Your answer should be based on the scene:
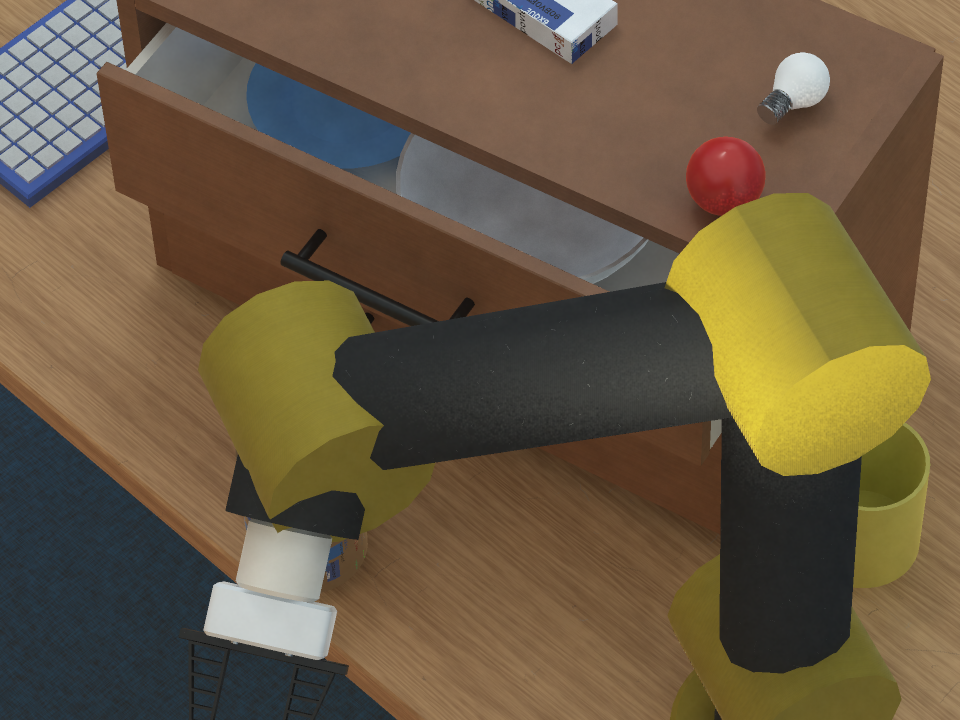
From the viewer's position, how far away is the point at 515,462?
2555mm

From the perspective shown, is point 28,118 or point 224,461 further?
point 28,118

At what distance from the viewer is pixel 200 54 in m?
2.51

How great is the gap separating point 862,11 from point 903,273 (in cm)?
35.4

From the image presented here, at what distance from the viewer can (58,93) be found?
2.75 meters

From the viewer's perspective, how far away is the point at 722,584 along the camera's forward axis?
2223 mm

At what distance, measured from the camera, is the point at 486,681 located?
2447 mm

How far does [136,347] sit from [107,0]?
0.33 metres

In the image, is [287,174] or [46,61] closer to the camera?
[287,174]

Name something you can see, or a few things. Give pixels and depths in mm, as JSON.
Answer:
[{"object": "bulb", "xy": [795, 86], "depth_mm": 2319}]

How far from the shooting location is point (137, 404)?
8.507 feet

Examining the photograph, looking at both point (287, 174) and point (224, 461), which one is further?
point (224, 461)

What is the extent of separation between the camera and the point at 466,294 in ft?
7.72

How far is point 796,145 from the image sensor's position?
232.7 cm

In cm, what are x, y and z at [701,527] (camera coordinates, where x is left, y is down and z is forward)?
(-15.5, 11.7, 251.8)

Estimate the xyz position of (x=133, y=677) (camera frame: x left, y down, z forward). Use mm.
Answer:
(313, 287, 3251)

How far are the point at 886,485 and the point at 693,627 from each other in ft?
0.90

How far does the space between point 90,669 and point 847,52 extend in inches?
46.04
